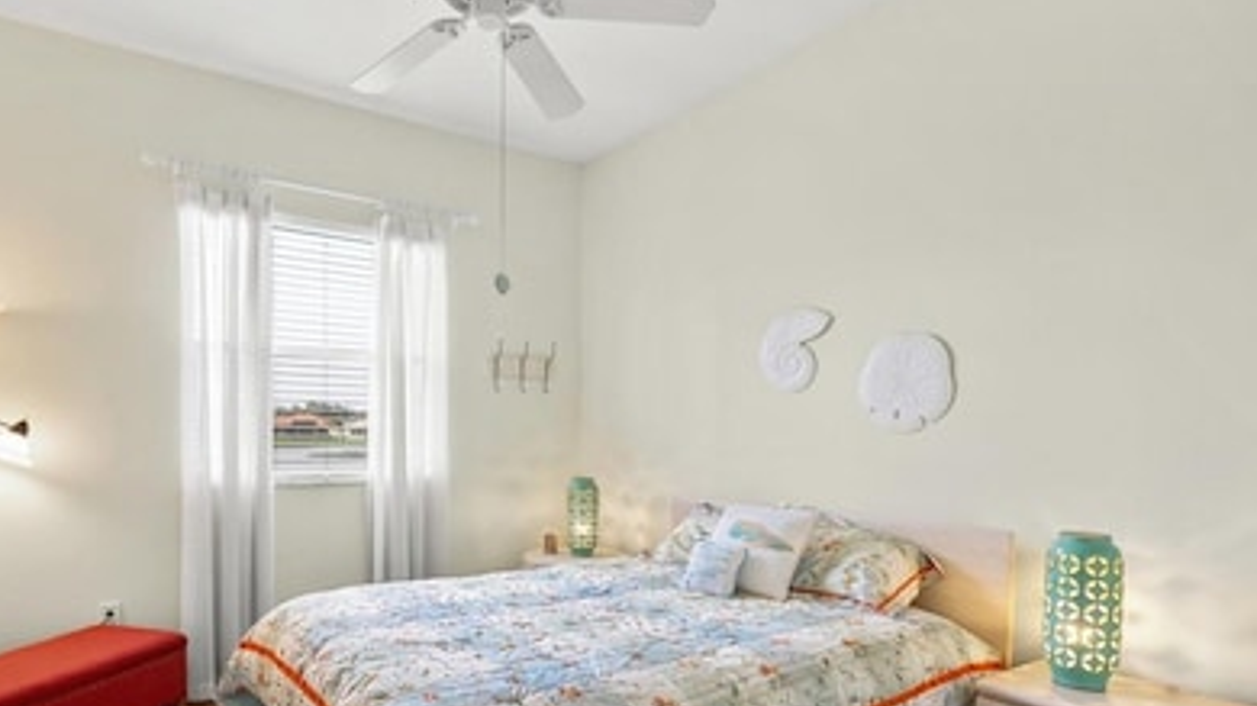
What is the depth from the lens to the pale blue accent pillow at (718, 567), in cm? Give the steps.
Edge pixels: (720, 539), (706, 595)
True span across the line of sight ≈ 22.5 cm
Apparent span = sqrt((720 - 706)^2 + (595 - 539)^2) = 58 px
Focal length ≈ 730 px
Distance = focal length * true span / apparent span = 730 * 22.5 / 58 = 283.2 cm
